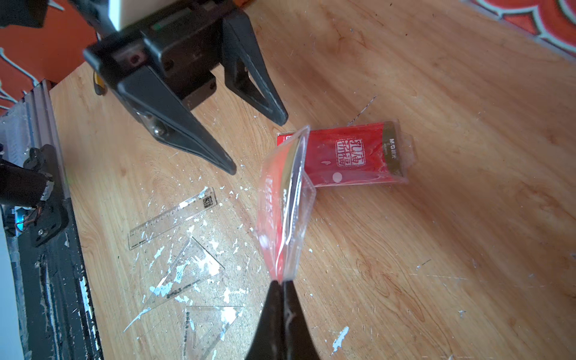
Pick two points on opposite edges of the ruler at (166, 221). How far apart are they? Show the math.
Physical size ≈ 16.1 cm
Edge pixels: (128, 243), (215, 194)
Apparent size = √((215 - 128)² + (243 - 194)²) = 100 px
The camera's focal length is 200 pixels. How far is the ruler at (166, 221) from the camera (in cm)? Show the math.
Depth = focal length × physical size / apparent size = 200 × 16.1 / 100 = 32.2 cm
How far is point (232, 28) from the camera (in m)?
0.141
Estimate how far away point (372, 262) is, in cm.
22.9
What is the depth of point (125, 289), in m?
0.299
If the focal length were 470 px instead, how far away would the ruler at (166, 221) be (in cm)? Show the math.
Depth = focal length × physical size / apparent size = 470 × 16.1 / 100 = 75.7 cm
